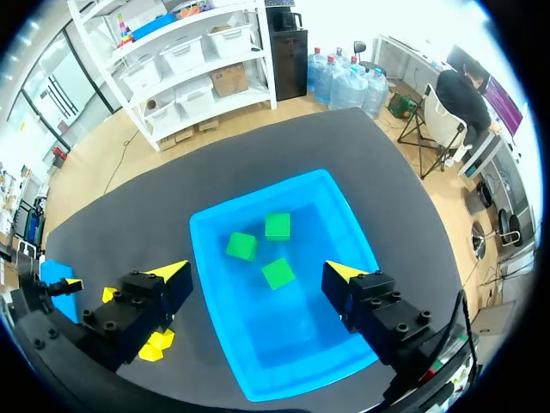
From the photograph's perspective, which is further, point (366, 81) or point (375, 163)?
point (366, 81)

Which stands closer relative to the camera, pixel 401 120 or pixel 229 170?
pixel 229 170

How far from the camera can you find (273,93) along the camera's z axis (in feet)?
4.288

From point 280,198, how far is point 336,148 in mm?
177

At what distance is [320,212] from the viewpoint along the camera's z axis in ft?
0.810

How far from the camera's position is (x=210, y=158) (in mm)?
324

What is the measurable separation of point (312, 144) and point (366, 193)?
0.131 meters

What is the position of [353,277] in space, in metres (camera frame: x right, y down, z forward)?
(0.048, 0.041, 0.083)

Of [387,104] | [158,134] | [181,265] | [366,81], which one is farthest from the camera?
[387,104]

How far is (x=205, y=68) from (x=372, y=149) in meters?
1.191

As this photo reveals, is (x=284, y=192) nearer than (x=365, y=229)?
Yes

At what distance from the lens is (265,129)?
1.116 feet

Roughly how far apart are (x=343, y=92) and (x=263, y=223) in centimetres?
132.6

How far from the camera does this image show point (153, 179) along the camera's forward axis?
1.056 ft

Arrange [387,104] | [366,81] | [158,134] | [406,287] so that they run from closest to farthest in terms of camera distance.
1. [406,287]
2. [366,81]
3. [158,134]
4. [387,104]

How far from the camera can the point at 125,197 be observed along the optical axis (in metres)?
0.315

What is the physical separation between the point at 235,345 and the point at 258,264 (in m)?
0.111

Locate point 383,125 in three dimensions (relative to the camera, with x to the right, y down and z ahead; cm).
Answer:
(107.3, -68.3, 127.4)

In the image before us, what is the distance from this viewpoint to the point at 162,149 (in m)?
1.402

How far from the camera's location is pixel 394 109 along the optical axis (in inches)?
50.77

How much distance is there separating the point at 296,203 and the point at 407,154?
4.911 feet

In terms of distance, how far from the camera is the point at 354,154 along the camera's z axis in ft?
0.972

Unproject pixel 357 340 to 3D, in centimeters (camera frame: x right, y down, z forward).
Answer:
(12.3, 18.2, 16.2)
